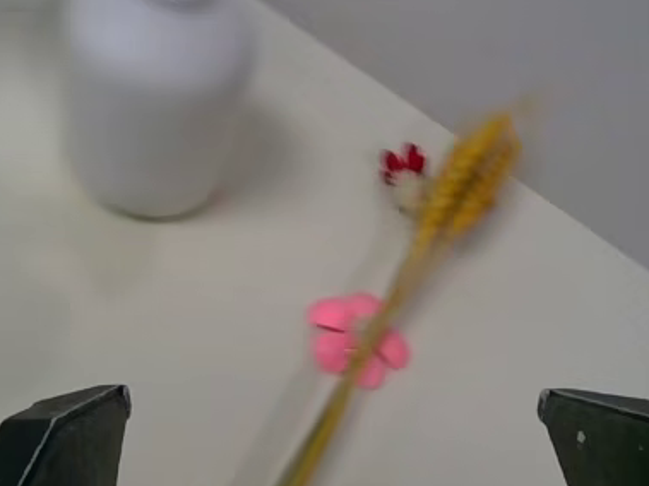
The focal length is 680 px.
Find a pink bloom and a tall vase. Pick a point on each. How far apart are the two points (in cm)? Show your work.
Pink bloom: pixel (341, 319), depth ≈ 30.6 cm
Tall vase: pixel (158, 31), depth ≈ 23.3 cm
Gap across the image ≈ 11.9 cm
Depth gap = 30.6 - 23.3 = 7.3 cm
Total distance = √(gap across the image² + depth gap²) = √(11.9² + 7.3²) = 14.0 cm
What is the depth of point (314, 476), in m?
0.267
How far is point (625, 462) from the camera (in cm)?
8.2
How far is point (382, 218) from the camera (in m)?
0.340
